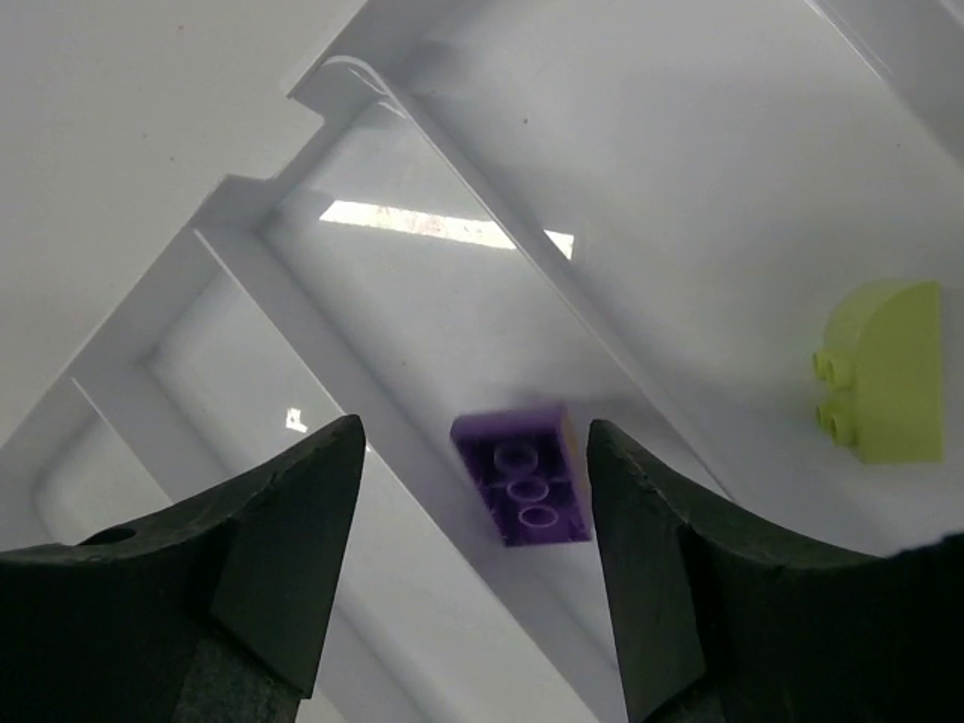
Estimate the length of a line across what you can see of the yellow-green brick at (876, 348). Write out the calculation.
Real size ≈ 5.1 cm
Edge pixels: (875, 282), (880, 463)
Size in pixels = sqrt((880 - 875)^2 + (463 - 282)^2) = 181 px
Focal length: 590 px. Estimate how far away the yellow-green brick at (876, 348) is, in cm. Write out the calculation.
Depth = focal length * real size / size in pixels = 590 * 5.1 / 181 = 16.6 cm
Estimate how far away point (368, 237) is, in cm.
21.2
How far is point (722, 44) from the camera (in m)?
0.176
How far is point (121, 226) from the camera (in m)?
0.242
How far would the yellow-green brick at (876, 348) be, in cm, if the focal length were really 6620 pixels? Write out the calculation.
Depth = focal length * real size / size in pixels = 6620 * 5.1 / 181 = 186.5 cm
